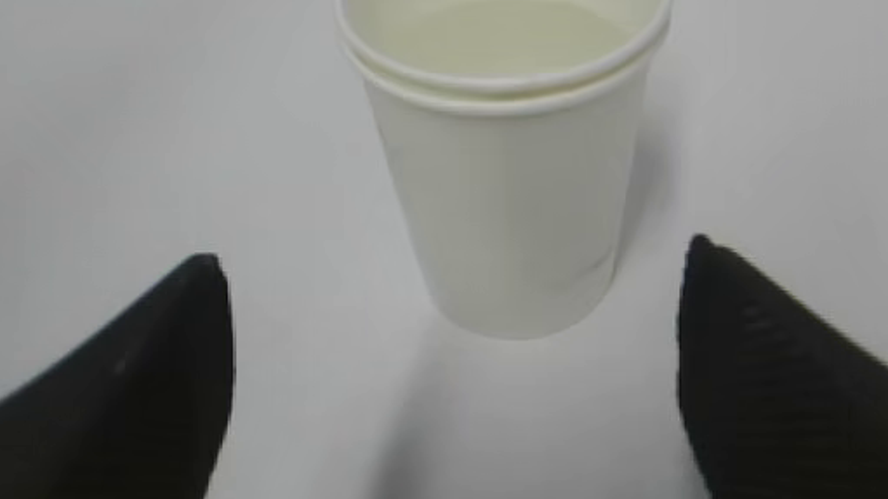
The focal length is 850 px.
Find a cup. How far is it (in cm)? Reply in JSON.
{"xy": [503, 138], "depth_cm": 16.3}
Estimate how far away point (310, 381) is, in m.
0.214
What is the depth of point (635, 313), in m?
0.221
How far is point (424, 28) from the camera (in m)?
0.213
